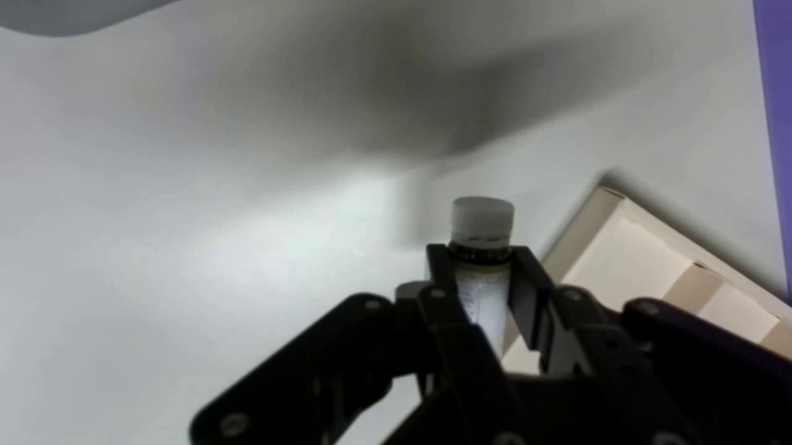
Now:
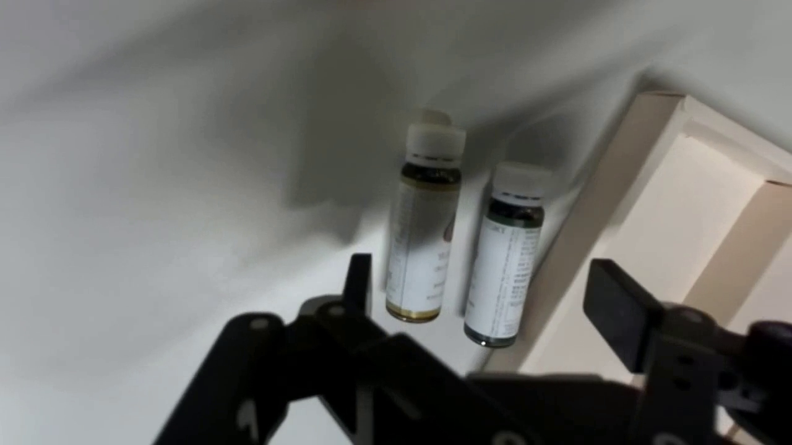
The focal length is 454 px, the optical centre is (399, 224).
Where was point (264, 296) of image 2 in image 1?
[304, 296]
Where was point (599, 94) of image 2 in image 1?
[569, 183]
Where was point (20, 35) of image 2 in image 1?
[176, 102]
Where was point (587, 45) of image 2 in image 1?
[563, 148]
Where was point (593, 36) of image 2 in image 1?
[568, 143]
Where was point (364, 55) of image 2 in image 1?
[401, 138]
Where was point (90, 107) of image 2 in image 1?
[211, 152]
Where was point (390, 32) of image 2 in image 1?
[421, 125]
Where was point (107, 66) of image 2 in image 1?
[228, 127]
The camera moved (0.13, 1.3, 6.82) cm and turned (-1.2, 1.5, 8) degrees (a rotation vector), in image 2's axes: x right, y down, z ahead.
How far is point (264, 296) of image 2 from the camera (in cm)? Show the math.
Match in image 1: (304, 296)
Lens distortion: small
Without the rotation = (304, 296) rotated by (1.2, -1.5, -8) degrees = (302, 300)
Disparity in x = 302 - 264 = 38 px
Pixels from centre = 302 - 399 = -97 px
Depth = (focal length · move right - pixels from centre · move ahead) / disparity = (454 · 0.13 - (-97) · 6.82) / 38 = (59.02 - (-661.54)) / 38 = 720.56 / 38 = 19.0 cm
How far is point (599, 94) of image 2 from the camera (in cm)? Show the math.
Match in image 1: (569, 183)
Lens distortion: small
Without the rotation = (569, 183) rotated by (1.2, -1.5, -8) degrees = (548, 152)
Disparity in y = 152 - 94 = 58 px
Pixels from centre = 152 - 224 = -72 px
Depth = (focal length · move down - pixels from centre · move ahead) / disparity = (454 · 1.3 - (-72) · 6.82) / 58 = (590.2 - (-491.04)) / 58 = 1081.24 / 58 = 18.6 cm
